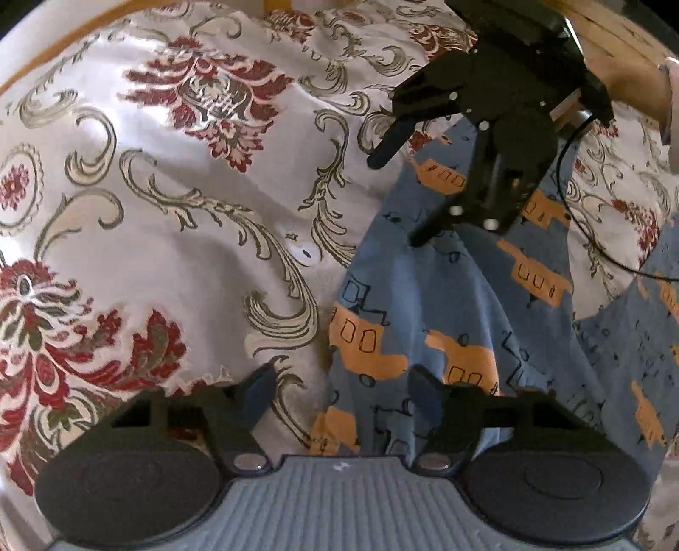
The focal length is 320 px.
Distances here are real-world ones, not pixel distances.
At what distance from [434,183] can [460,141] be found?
0.298 feet

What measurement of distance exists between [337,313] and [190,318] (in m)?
0.097

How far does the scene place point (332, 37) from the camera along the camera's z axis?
335 mm

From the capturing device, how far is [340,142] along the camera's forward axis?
0.271 meters

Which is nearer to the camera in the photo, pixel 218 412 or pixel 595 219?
pixel 218 412

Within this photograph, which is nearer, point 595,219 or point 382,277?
point 382,277

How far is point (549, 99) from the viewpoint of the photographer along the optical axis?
139 millimetres

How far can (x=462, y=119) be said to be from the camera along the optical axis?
0.344m

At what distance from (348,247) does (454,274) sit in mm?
87

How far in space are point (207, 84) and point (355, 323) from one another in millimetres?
252

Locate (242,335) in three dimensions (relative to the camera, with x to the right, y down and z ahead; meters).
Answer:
(-0.055, 0.022, 0.166)

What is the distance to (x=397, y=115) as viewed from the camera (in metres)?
0.230

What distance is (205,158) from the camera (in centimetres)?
21.1

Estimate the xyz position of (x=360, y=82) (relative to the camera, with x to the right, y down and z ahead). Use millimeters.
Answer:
(19, -237, 295)

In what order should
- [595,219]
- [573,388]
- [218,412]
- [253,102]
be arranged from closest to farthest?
[218,412], [573,388], [253,102], [595,219]

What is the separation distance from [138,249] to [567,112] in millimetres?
284

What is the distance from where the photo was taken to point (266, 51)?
268 millimetres

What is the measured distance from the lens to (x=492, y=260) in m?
0.246

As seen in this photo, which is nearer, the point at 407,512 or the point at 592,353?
the point at 407,512

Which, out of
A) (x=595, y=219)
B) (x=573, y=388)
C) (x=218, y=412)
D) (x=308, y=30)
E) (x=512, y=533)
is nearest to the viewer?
(x=512, y=533)

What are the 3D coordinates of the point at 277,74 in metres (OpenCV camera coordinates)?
(-0.066, -0.223, 0.258)

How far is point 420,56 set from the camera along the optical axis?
327 millimetres

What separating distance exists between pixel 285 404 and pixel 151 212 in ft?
0.476
